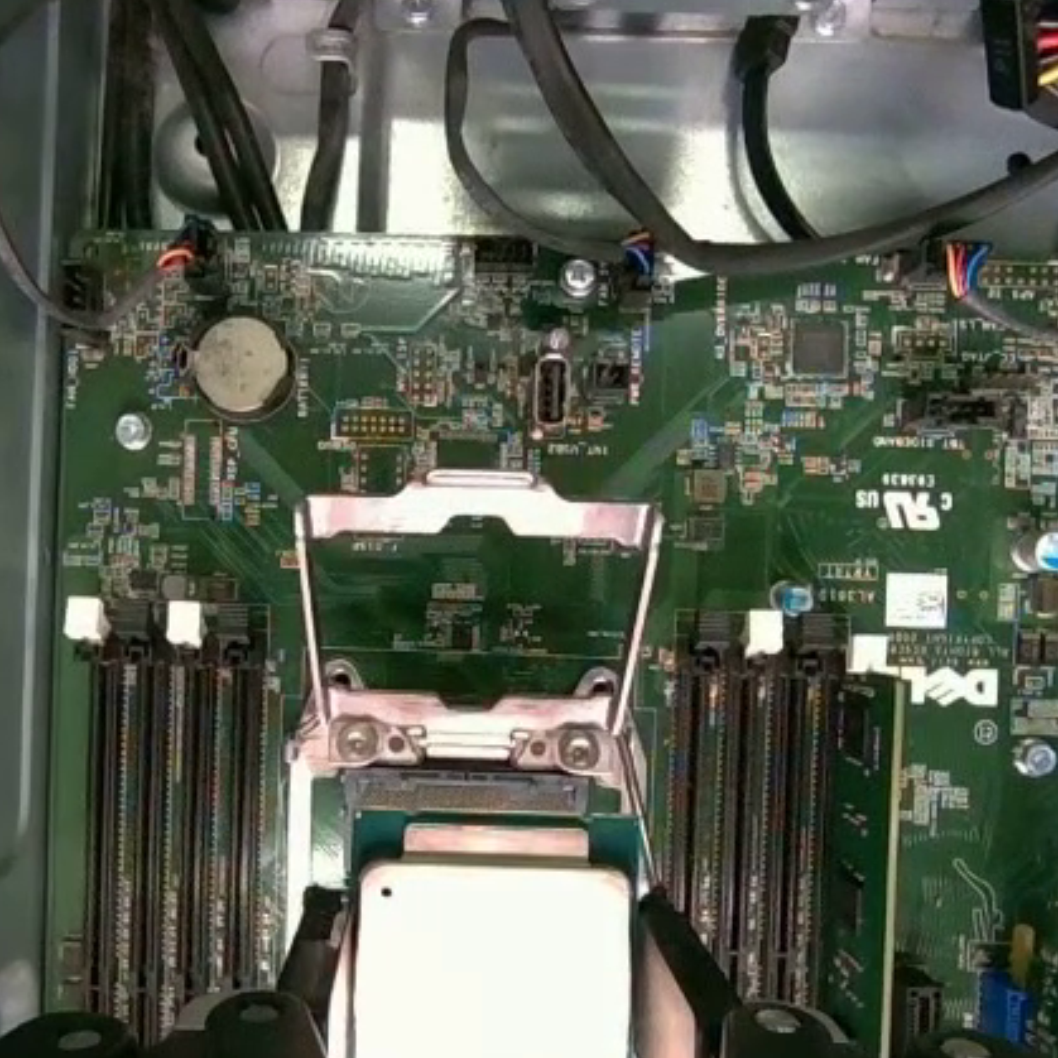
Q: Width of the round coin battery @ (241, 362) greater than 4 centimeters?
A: No
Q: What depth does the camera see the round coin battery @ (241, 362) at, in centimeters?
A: 21.1
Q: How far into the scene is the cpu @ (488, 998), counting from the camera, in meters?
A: 0.148
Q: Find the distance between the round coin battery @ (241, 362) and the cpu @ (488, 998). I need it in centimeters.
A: 13.5
